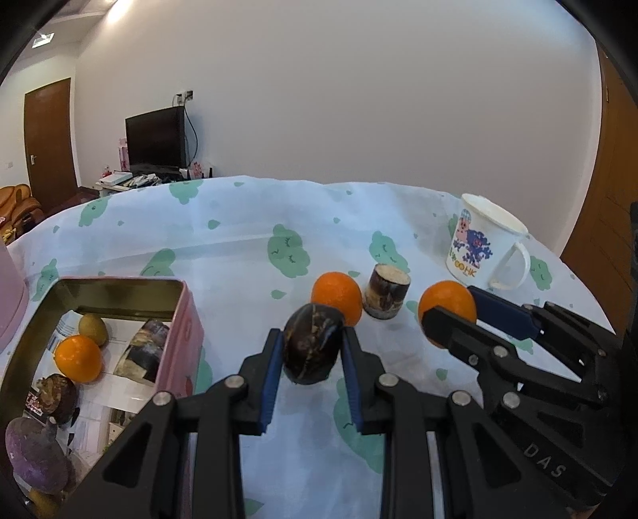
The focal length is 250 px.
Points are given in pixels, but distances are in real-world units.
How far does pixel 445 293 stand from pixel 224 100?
1.582 meters

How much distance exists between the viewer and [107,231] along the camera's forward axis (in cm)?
20.7

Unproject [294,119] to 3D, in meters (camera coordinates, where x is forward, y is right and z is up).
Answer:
(1.097, -0.095, 0.803)

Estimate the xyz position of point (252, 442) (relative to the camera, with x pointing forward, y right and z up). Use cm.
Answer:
(11.4, -3.5, -9.9)

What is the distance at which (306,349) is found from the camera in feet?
0.346

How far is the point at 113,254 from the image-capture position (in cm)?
20.8

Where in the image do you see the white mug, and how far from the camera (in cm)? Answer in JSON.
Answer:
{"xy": [485, 244], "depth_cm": 22.3}

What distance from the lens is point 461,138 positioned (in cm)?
86.1

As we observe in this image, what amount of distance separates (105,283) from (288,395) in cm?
16.3

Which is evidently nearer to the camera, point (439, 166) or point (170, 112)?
point (439, 166)

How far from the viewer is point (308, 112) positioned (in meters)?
1.055

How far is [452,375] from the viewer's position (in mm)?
161

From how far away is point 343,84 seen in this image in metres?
0.914

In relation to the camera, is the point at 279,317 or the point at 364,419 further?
the point at 279,317

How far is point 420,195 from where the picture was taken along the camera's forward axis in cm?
33.5

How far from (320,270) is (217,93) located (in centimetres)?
151.7

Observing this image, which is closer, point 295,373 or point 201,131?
point 295,373

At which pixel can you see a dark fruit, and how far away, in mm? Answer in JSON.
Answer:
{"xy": [313, 347], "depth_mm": 105}

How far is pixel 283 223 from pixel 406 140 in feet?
3.364

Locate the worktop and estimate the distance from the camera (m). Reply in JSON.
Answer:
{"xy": [239, 248], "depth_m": 0.252}
